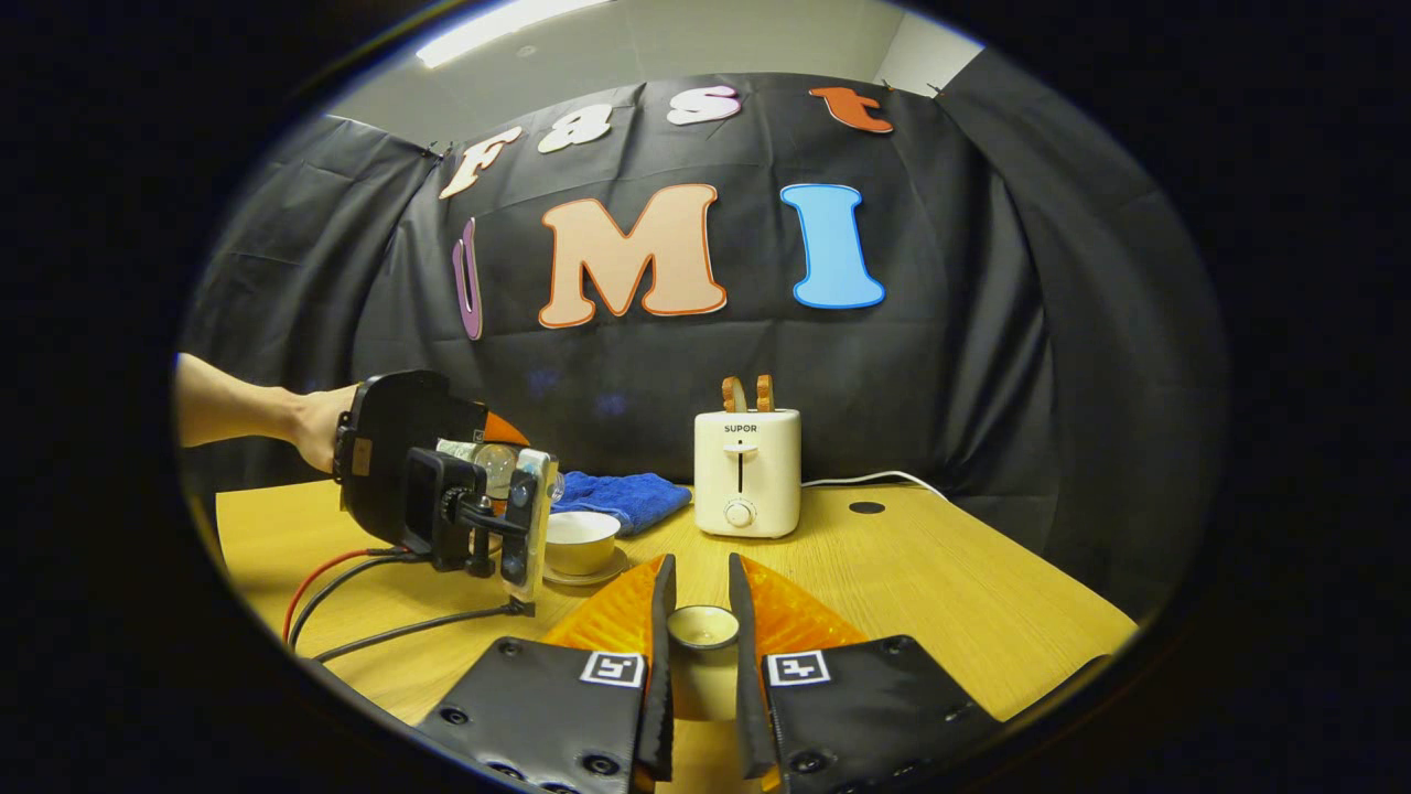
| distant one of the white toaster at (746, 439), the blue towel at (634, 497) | the blue towel |
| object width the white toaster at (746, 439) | 13 centimeters |
